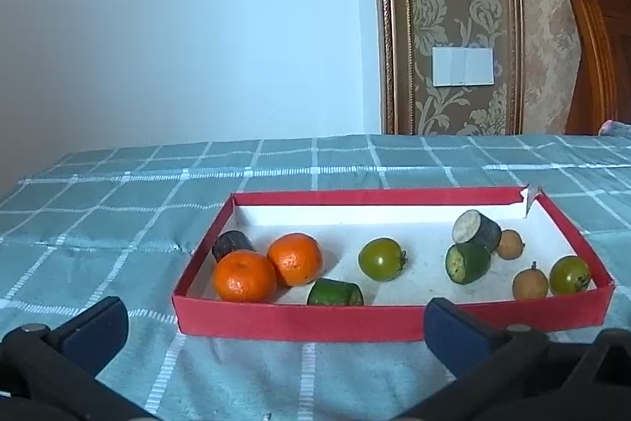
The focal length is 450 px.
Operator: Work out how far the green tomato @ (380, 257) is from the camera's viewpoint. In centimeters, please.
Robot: I'd estimate 32.9 cm.
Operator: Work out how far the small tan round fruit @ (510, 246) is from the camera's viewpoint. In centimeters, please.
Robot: I'd estimate 34.1 cm.
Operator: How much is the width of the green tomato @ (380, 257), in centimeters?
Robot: roughly 3.4 cm
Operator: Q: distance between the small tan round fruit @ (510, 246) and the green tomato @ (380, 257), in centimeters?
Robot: 12.1 cm
